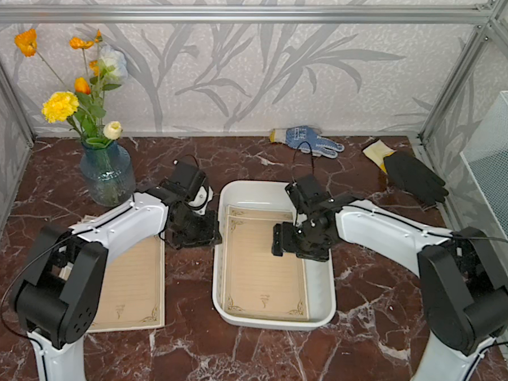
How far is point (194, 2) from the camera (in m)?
0.965
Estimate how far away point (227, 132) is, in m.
1.269
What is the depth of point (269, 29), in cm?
101.9
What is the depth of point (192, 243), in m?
0.846
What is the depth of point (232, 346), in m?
0.853
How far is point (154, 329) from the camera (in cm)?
87.4
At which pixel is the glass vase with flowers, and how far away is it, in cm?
(109, 175), 99.8 cm
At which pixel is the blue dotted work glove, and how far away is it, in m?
(300, 137), 1.203 m
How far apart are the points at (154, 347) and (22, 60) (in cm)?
78.0
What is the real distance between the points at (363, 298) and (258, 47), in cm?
64.8
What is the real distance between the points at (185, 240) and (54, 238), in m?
0.350
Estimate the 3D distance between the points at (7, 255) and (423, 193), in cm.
105.6
